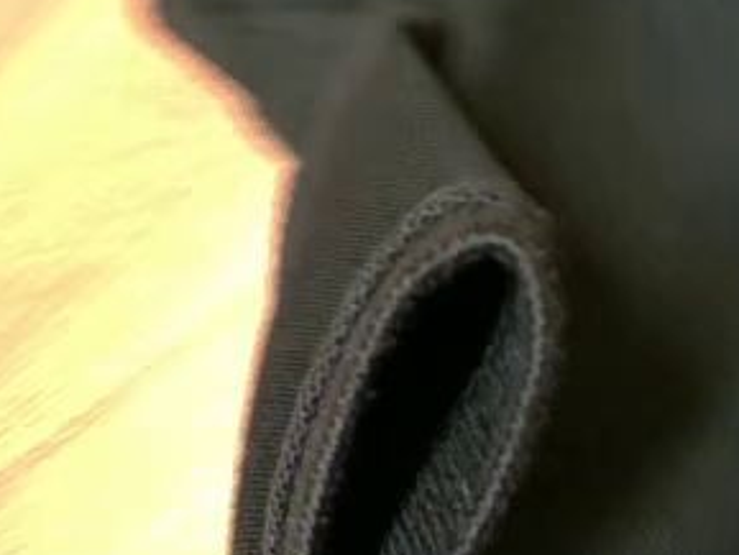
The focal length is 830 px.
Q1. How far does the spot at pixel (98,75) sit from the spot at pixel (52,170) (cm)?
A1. Approx. 4.4cm.

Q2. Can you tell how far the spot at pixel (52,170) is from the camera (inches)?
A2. Approx. 13.4in.

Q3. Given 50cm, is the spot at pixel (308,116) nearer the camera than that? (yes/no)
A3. Yes.

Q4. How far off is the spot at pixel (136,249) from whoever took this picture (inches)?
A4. Approx. 12.5in.

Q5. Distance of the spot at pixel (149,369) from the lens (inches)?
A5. Approx. 12.0in.

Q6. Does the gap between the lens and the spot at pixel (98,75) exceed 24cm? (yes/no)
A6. Yes.

